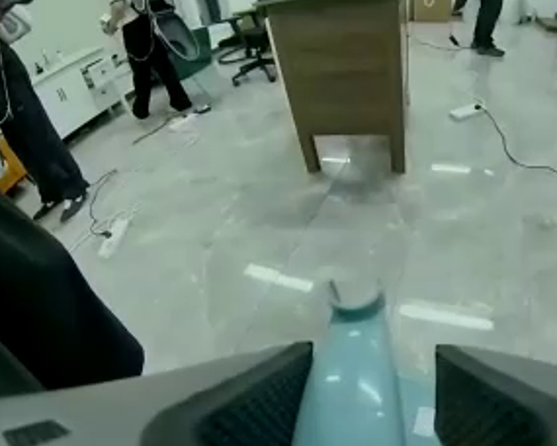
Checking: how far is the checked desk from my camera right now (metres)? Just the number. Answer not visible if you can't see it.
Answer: not visible
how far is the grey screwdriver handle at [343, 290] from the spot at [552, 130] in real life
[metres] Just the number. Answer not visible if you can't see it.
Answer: not visible
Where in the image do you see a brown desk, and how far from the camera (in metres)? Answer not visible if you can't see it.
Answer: [346, 69], 0.96 m
